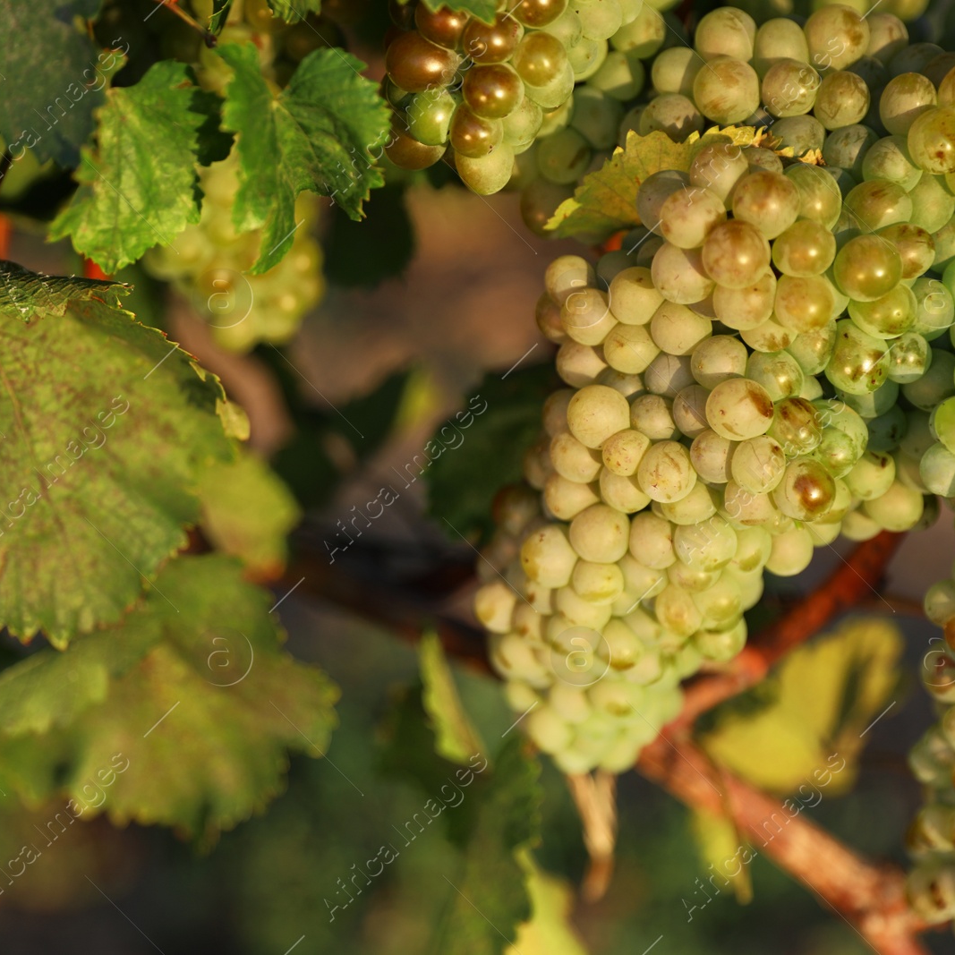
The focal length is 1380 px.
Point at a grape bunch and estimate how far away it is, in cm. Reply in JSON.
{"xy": [229, 264], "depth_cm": 40.3}
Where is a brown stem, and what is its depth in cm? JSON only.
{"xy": [792, 629], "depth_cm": 38.5}
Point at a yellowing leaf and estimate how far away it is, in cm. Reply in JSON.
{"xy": [635, 169], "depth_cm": 29.8}
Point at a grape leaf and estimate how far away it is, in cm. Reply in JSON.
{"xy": [12, 461], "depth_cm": 32.1}
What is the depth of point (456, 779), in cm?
41.3
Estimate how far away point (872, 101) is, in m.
0.31
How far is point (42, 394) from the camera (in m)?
0.32
